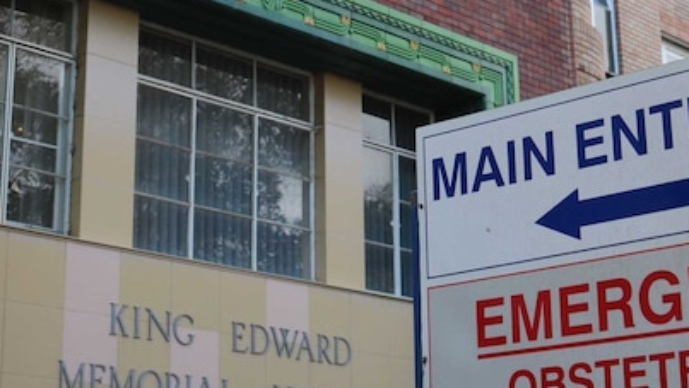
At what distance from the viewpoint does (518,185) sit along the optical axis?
3737 mm

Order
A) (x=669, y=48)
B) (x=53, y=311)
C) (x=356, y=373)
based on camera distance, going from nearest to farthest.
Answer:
(x=53, y=311) < (x=356, y=373) < (x=669, y=48)

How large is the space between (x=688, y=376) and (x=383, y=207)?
1154 centimetres

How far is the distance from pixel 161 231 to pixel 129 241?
60 cm

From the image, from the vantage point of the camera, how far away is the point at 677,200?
339 centimetres

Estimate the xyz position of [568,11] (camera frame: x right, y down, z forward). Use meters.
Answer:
(2.72, -2.22, 16.75)

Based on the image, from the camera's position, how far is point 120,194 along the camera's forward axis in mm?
12257

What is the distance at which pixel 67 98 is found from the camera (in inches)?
482

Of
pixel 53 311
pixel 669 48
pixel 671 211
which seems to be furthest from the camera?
pixel 669 48

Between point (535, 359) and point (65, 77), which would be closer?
point (535, 359)

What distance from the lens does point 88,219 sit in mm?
11921

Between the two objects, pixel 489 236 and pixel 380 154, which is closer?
pixel 489 236

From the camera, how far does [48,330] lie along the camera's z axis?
11204mm

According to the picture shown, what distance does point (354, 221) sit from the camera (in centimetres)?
1427

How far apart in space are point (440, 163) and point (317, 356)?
31.1 ft

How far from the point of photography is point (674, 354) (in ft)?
10.9

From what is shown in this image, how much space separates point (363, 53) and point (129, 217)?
3.19 meters

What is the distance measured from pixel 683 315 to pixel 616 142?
0.49 m

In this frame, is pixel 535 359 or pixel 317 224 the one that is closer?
pixel 535 359

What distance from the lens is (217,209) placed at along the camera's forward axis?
1328 cm

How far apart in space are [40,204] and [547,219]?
8844 millimetres

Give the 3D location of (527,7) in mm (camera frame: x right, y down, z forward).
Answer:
(2138, -2178, 16105)

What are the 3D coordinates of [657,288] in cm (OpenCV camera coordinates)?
(77, 23, 339)
